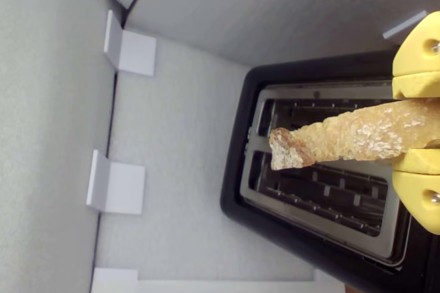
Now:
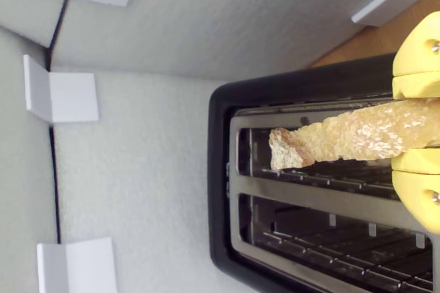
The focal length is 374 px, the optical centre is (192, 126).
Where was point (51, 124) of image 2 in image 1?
[116, 70]
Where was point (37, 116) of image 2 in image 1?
[109, 60]
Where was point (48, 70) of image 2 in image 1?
[122, 27]
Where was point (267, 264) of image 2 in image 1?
[265, 207]
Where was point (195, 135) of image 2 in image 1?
[227, 108]
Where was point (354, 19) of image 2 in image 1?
[385, 35]
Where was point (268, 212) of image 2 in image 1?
[275, 173]
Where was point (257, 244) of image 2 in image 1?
[260, 192]
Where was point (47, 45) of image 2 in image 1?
[126, 6]
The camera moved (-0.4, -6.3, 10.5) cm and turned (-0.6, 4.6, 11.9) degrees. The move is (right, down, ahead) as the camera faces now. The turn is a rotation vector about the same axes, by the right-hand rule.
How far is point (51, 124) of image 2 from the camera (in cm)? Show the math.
In image 1: (116, 70)
Lens distortion: small
With the camera's turn undone = (116, 70) rotated by (0.6, -4.6, -11.9) degrees = (74, 85)
Disparity in y = 85 - 124 = -39 px
Pixels from centre = 85 - 126 = -41 px
Depth = (focal length × move down - pixels from centre × move ahead) / disparity = (374 × (-6.3) - (-41) × 10.5) / (-39) = (-2356.2 - (-430.5)) / (-39) = -1925.7 / (-39) = 49.4 cm
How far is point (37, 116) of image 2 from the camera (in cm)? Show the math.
In image 1: (109, 60)
Lens distortion: small
With the camera's turn undone = (109, 60) rotated by (0.6, -4.6, -11.9) degrees = (64, 77)
Disparity in y = 77 - 116 = -39 px
Pixels from centre = 77 - 126 = -49 px
Depth = (focal length × move down - pixels from centre × move ahead) / disparity = (374 × (-6.3) - (-49) × 10.5) / (-39) = (-2356.2 - (-514.5)) / (-39) = -1841.7 / (-39) = 47.2 cm
